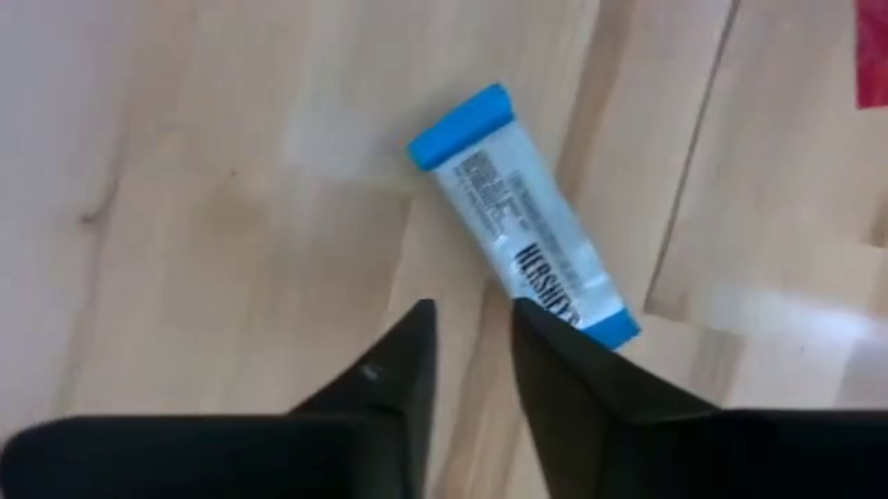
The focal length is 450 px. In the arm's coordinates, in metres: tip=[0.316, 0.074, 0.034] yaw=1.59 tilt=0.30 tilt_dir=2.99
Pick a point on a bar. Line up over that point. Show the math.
Bar: pixel (523, 232)
Going straight down, the gripper lands at: (466, 294)
Offset right in the picture ≈ 0.016 m
Offset up in the picture ≈ 0.021 m
Picture right, in the arm's axes = (cos(yaw), sin(yaw)) = (cos(1.59), sin(1.59)) = (-0.019, 1.000)
Picture up, in the arm's axes = (-sin(yaw), cos(yaw)) = (-1.000, -0.019)
Move = offset right * picture right + offset up * picture up = 0.016 * (-0.019, 1.000) + 0.021 * (-1.000, -0.019) = (-0.021, 0.016) m
Target = tip + move = (0.316, 0.074) + (-0.021, 0.016) = (0.295, 0.090) m
Distance to move = sqrt((-0.021)^2 + 0.016^2) = 0.026 m
Lined up already (within 0.02 m)? 0.026 >= 0.02, so no
